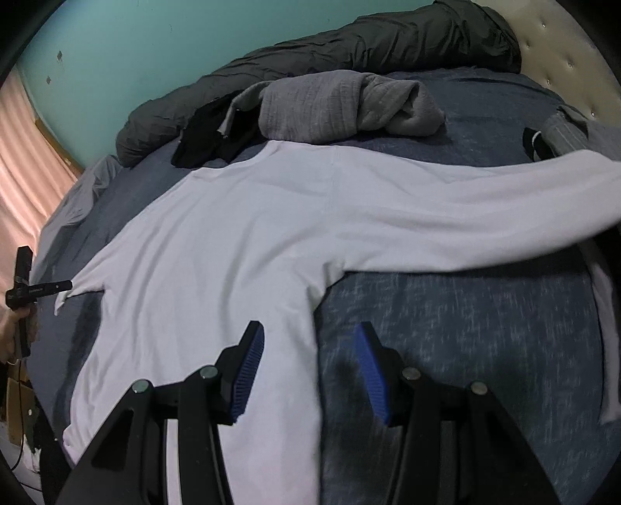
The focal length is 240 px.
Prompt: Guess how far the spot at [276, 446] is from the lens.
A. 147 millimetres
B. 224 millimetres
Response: A

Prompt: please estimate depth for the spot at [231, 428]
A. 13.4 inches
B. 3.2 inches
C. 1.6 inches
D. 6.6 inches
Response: D

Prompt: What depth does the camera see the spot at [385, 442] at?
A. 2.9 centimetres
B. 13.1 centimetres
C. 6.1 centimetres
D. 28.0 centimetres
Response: B

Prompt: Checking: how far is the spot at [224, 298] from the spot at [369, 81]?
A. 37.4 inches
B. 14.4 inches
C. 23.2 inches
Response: B

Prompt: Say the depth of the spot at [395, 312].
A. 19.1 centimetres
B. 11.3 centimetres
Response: A

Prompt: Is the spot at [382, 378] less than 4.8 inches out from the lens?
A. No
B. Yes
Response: B

